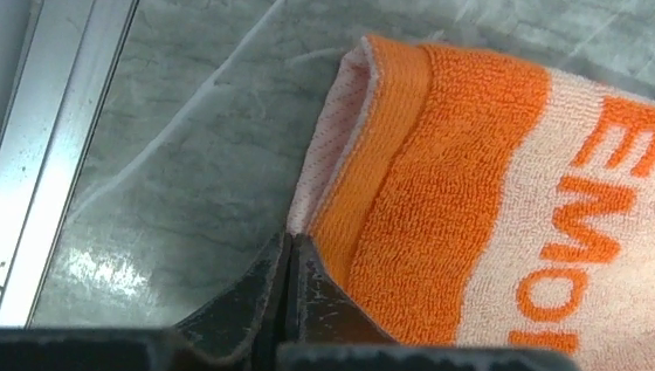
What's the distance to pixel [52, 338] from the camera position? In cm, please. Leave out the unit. 3.4
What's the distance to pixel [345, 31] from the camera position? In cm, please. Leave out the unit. 14.0
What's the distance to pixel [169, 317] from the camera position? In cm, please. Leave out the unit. 15.2
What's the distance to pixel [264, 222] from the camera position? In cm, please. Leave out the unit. 15.1
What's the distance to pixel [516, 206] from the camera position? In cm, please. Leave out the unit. 15.8
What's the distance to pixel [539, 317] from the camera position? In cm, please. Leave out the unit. 17.6
